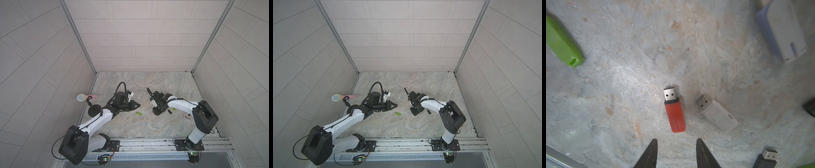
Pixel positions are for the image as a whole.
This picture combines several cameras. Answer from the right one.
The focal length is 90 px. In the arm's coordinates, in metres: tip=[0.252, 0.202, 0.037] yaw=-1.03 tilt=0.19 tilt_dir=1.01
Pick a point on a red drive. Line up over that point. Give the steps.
Red drive: at (674, 114)
Going straight down, the gripper lands at: (678, 127)
Gap right in the picture ≈ -0.005 m
Gap up in the picture ≈ 0.016 m
Picture right, in the arm's axes = (cos(yaw), sin(yaw)) = (cos(-1.03), sin(-1.03)) = (0.515, -0.857)
Picture up, in the arm's axes = (-sin(yaw), cos(yaw)) = (0.857, 0.515)
Move = gap right * picture right + gap up * picture up = -0.005 * (0.515, -0.857) + 0.016 * (0.857, 0.515) = (0.011, 0.013) m
Target = tip + move = (0.252, 0.202) + (0.011, 0.013) = (0.263, 0.215) m
Distance to move = sqrt(0.011^2 + 0.013^2) = 0.017 m
Lined up before the move (within 0.02 m)? 0.017 < 0.02, so yes
